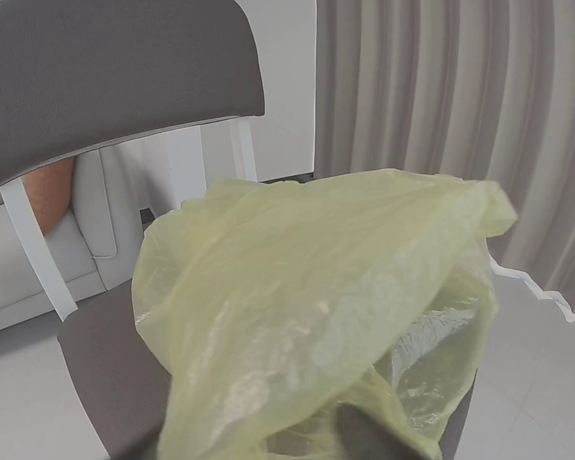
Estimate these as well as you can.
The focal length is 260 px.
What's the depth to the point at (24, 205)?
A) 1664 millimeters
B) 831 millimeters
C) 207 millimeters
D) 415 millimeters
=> C)
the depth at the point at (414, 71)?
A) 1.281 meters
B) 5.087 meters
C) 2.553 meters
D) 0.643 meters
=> A)
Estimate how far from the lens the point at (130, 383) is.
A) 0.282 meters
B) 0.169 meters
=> B)
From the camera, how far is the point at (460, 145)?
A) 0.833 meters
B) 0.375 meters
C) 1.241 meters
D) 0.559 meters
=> C)
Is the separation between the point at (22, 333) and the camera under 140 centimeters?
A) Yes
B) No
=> A)
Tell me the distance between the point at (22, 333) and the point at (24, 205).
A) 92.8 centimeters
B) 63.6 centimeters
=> A)
